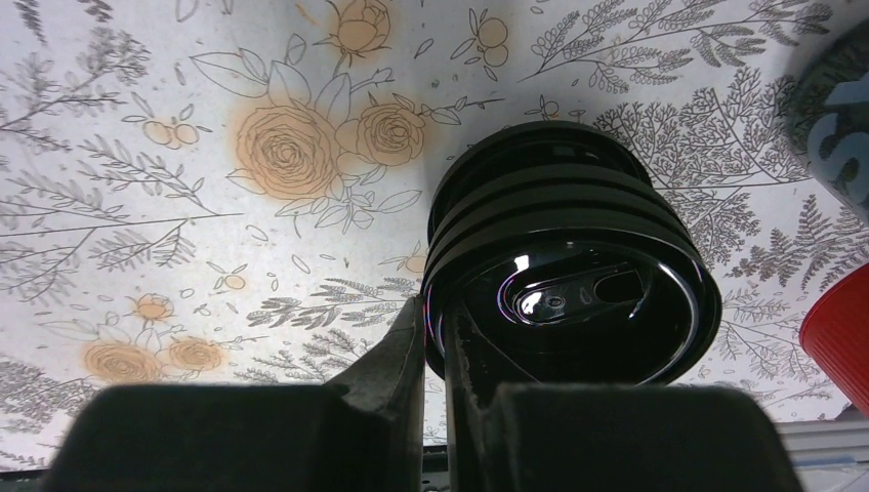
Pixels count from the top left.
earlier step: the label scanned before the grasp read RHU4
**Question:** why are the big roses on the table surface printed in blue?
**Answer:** they aren't blue, the roses are a soft orange.

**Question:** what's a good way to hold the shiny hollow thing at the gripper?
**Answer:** pinch its rim gently

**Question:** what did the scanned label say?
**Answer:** it said RHU4

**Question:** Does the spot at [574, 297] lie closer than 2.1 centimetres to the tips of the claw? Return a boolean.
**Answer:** False

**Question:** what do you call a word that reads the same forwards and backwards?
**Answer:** it's called a palindrome, like 'level'.

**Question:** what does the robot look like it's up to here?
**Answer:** it seems to be grasping a black, round, hollow item by its rim, maybe to pick it up or move it.

